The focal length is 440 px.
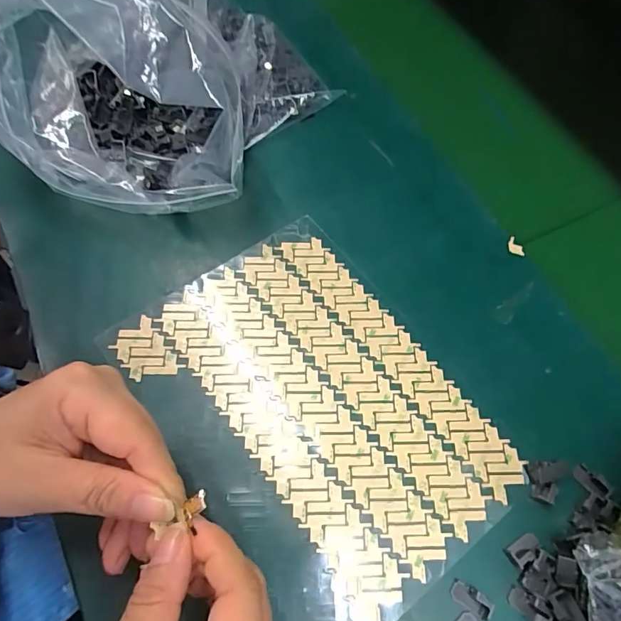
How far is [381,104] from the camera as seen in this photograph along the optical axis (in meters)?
0.41

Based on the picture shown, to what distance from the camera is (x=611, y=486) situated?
0.806 feet

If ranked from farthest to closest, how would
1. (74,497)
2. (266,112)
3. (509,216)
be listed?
(266,112) → (509,216) → (74,497)

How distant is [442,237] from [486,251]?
3.5 cm

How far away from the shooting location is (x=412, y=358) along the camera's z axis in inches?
11.56

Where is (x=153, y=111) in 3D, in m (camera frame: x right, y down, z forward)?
(-0.128, -0.162, 0.385)

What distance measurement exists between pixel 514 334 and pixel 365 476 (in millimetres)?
146

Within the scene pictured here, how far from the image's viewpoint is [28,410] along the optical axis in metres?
0.18

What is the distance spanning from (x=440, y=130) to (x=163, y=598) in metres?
0.39

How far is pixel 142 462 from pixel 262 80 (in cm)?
35.4

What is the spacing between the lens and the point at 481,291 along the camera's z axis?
0.32 meters

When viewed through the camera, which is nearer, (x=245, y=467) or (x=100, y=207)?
(x=245, y=467)

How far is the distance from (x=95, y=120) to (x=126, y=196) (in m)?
0.10

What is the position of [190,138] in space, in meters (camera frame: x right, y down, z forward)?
(-0.094, -0.136, 0.370)

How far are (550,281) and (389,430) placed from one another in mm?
173

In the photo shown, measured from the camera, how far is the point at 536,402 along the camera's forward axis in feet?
0.91

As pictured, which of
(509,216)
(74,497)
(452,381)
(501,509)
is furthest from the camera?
(509,216)

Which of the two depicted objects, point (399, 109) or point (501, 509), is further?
point (399, 109)

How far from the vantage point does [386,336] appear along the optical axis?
301 millimetres

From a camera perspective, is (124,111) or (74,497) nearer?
(74,497)

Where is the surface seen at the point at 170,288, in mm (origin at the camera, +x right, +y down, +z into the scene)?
(-99, -15, 322)

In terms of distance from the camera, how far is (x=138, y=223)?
35.3cm

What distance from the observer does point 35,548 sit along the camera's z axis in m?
0.28
